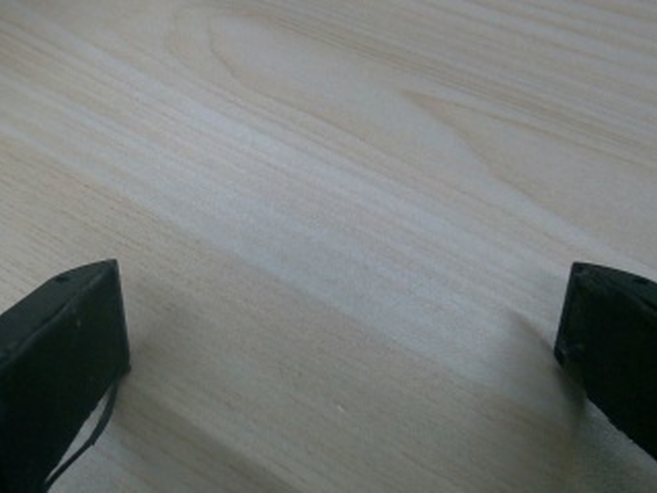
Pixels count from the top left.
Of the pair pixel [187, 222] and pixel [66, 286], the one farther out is pixel [187, 222].
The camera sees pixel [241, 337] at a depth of 0.125 metres.
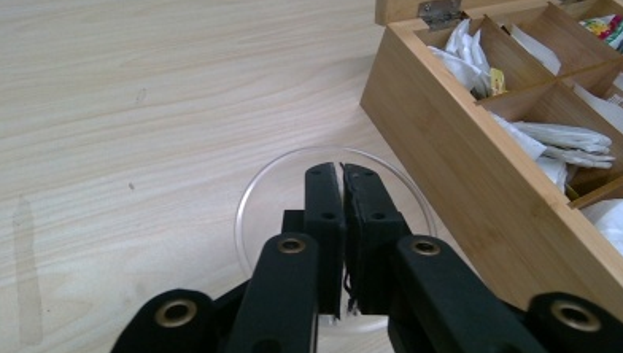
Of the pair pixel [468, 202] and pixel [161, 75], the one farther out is pixel [161, 75].
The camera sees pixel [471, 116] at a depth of 0.186 metres.
